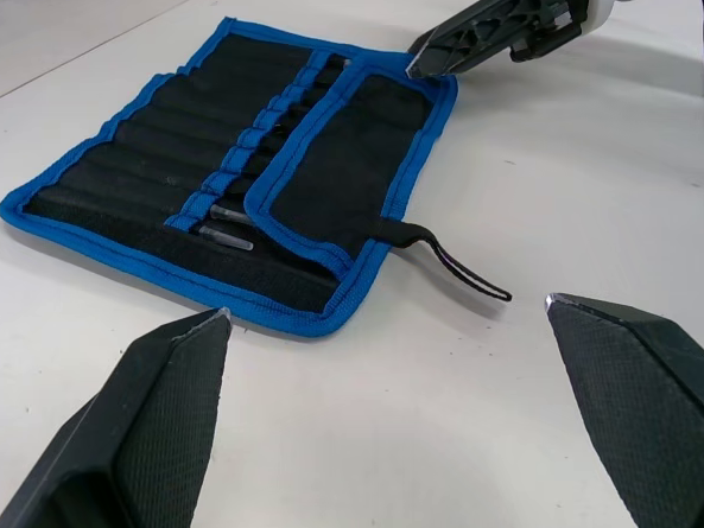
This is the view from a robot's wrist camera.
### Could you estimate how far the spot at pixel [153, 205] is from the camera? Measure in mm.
Depth: 207 millimeters.

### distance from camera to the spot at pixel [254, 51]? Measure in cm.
30.6 centimeters, roughly.

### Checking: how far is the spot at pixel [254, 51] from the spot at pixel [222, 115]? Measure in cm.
Close to 7.6 centimeters.

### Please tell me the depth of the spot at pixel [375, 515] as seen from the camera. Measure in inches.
The spot at pixel [375, 515] sits about 5.4 inches away.

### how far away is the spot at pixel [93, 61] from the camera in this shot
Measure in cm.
The camera is 30.0 centimeters from the spot at pixel [93, 61].

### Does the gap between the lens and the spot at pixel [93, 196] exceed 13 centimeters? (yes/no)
Yes

